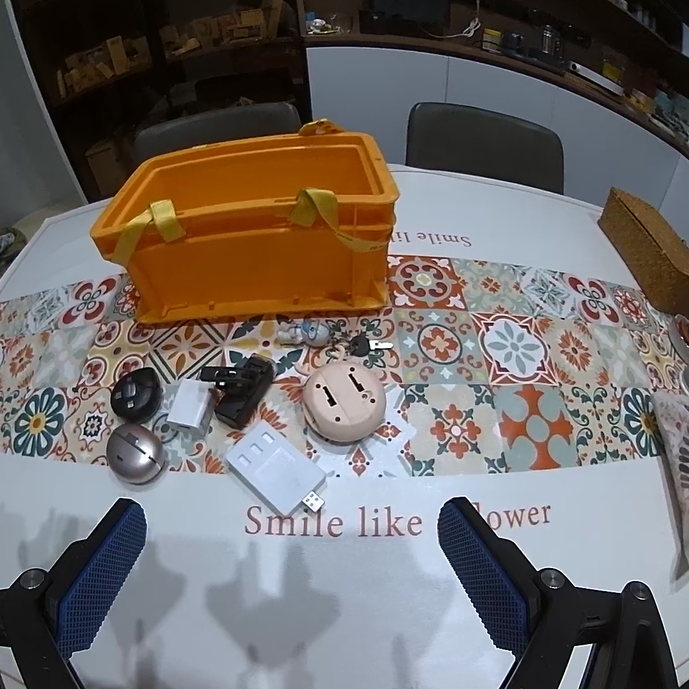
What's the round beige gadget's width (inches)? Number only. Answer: 2.8
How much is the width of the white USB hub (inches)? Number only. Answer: 1.9
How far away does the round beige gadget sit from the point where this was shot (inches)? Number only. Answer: 11.6
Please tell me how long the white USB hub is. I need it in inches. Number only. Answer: 3.4
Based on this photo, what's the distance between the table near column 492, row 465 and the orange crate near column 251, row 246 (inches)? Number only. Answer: 11.6
